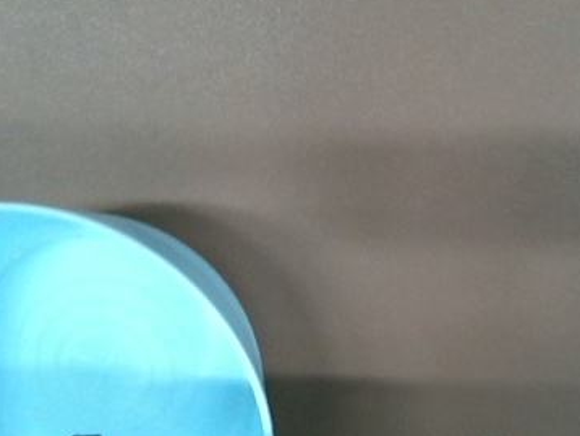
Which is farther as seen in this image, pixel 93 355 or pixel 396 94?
pixel 93 355

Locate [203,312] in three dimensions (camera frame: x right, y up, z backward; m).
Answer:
(-0.025, -0.028, -0.187)

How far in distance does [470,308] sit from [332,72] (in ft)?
0.260

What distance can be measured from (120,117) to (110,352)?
7.0 cm

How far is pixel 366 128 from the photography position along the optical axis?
17.6 cm

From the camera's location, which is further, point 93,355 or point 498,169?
point 93,355

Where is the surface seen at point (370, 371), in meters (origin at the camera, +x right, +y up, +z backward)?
(0.025, -0.047, -0.189)

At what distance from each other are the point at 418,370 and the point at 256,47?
0.105 m

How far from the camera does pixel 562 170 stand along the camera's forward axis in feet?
0.560

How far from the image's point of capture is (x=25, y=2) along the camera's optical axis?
0.596ft

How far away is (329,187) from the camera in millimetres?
180

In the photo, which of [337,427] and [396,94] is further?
[337,427]

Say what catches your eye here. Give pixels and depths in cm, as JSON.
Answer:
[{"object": "bowl", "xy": [26, 368], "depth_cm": 19.6}]

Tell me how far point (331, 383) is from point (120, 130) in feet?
0.320

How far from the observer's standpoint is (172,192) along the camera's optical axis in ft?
0.611

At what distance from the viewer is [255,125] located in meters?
0.180

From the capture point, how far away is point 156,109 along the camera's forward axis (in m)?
0.182

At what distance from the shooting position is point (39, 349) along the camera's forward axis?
0.194 meters
